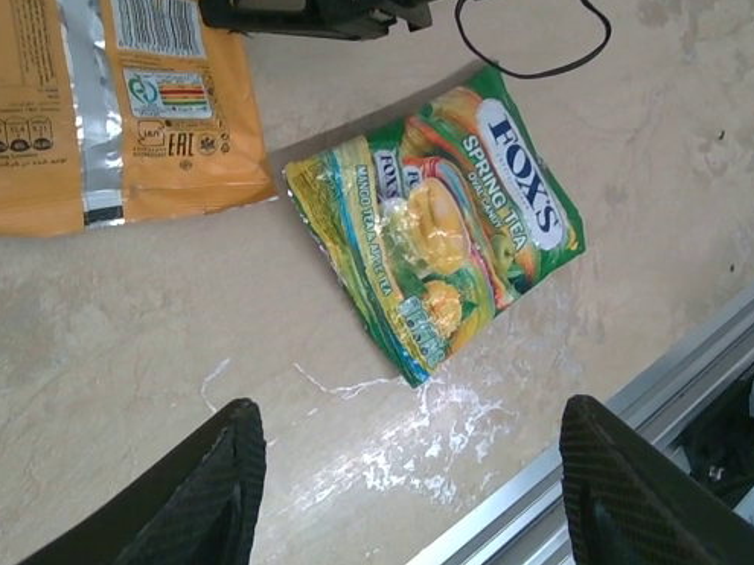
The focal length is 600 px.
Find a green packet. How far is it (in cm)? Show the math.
Pixel: (437, 217)
Edges: (389, 125), (495, 313)
Size in pixels = sqrt((495 - 389)^2 + (313 - 125)^2) = 216 px
True size: about 12.1 cm
Depth = focal length * true size / size in pixels = 600 * 12.1 / 216 = 33.6 cm
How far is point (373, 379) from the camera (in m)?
0.323
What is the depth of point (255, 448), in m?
0.092
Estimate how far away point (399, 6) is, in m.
0.244
